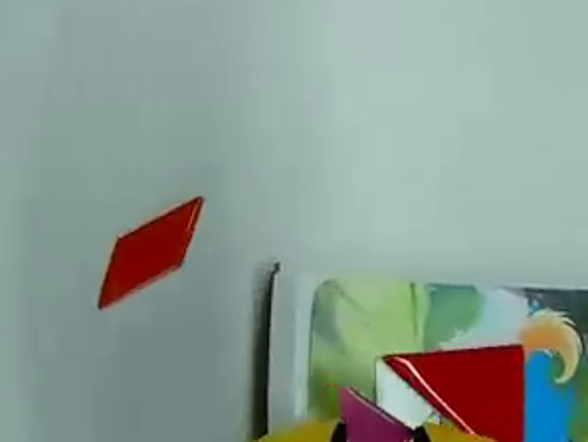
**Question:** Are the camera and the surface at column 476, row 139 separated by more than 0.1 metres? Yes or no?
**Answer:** Yes

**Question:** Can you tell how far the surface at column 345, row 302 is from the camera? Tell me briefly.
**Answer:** Somewhere near 0.150 metres.

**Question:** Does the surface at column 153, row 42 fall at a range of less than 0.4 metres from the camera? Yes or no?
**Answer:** Yes

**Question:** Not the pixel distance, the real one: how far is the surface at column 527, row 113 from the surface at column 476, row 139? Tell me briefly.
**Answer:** Around 0.039 metres, point to point.

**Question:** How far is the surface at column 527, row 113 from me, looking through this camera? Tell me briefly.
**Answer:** Roughly 0.192 metres from the viewpoint.

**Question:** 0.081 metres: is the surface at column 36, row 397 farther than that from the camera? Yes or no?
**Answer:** Yes

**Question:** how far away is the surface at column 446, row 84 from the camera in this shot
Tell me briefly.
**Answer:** About 0.192 metres from the camera.

